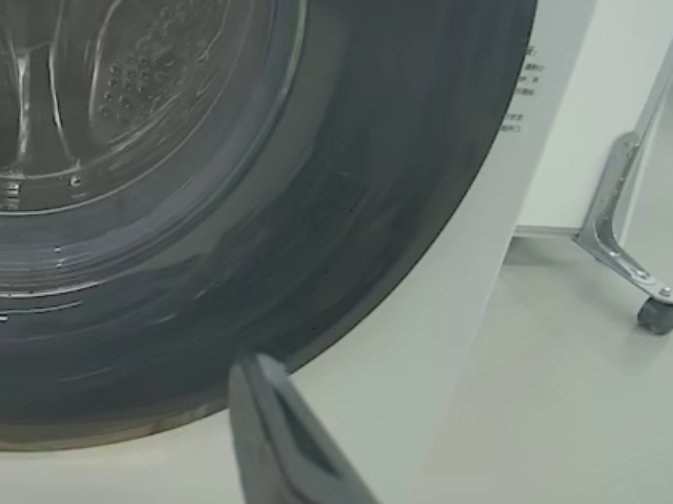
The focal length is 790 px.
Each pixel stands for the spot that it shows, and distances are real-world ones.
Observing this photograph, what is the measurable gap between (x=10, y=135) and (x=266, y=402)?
1.299 ft

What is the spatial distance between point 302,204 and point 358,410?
6.88 inches

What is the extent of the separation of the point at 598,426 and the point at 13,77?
82.2 cm

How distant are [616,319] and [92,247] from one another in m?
0.984

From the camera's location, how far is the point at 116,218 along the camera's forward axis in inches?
17.89

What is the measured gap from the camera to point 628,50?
49.63 inches

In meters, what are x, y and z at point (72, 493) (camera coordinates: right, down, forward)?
(-0.173, 0.167, 0.514)

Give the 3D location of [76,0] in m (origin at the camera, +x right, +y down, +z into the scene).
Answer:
(-0.135, -0.137, 0.409)

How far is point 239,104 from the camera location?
0.434m

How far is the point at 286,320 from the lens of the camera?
0.438m

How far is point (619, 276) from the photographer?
1.309 m

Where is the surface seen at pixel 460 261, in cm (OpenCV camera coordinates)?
(6.7, 0.6, 50.3)

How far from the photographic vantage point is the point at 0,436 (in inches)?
16.90

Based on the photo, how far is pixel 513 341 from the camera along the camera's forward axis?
46.03 inches

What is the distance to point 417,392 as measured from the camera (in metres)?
0.545

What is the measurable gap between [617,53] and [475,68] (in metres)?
0.933

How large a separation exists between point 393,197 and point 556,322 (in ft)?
2.868

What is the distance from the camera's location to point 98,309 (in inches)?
16.84
